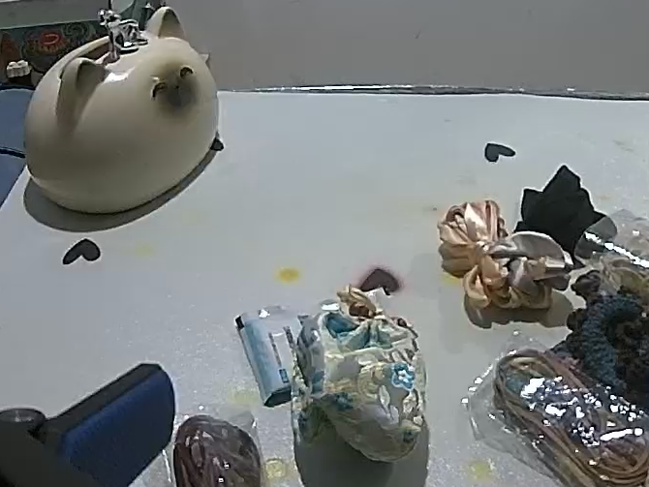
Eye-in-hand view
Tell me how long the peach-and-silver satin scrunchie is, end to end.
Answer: I'd put the peach-and-silver satin scrunchie at 3.8 in.
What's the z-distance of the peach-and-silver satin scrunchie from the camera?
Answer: Somewhere near 18.4 in.
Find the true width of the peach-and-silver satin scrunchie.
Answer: Close to 2.3 in.
